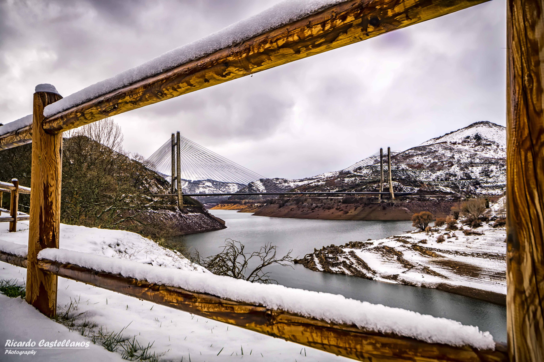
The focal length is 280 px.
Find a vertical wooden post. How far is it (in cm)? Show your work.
Location: (44, 203)
Opposite edges: (42, 312), (46, 86)
Size in pixels = sqrt((46 - 42)^2 + (312 - 86)^2) = 226 px
Real size ≈ 108.0 cm
Distance = focal length * real size / size in pixels = 280 * 108.0 / 226 = 133.8 cm
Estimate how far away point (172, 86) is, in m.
1.106
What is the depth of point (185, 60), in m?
1.088
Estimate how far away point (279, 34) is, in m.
0.964
